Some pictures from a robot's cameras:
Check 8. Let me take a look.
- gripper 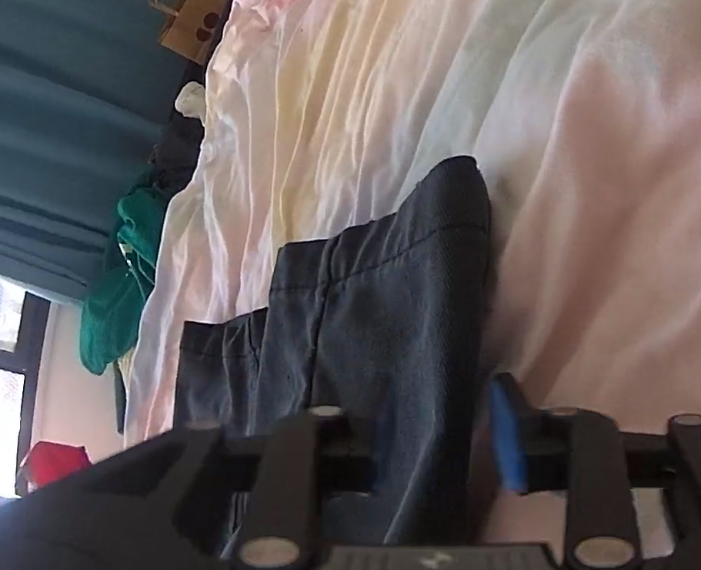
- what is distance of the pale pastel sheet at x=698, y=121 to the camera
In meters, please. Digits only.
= 0.127
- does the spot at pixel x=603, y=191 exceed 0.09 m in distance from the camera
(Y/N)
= Y
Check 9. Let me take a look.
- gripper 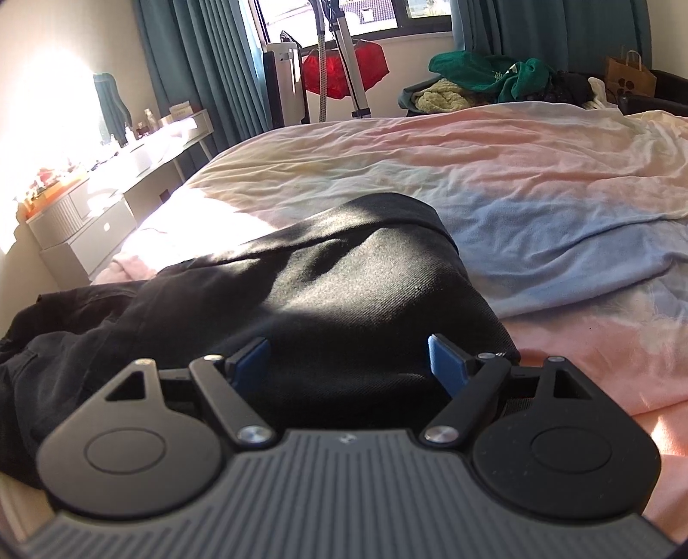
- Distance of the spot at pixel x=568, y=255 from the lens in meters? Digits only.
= 0.253
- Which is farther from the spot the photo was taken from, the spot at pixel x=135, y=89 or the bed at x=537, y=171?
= spot at pixel x=135, y=89
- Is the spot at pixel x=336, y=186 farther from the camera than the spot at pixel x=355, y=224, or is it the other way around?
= spot at pixel x=336, y=186
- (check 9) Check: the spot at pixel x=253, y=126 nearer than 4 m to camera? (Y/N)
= Y
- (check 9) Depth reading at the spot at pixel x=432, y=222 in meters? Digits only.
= 0.239
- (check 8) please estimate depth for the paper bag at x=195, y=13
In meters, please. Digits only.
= 1.518
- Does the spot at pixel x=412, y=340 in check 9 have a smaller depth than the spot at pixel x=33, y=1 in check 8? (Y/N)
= Y
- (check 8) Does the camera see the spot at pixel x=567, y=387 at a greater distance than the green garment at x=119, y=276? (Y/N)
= N
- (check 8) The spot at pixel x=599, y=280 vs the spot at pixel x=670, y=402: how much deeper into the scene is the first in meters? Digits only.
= 0.029
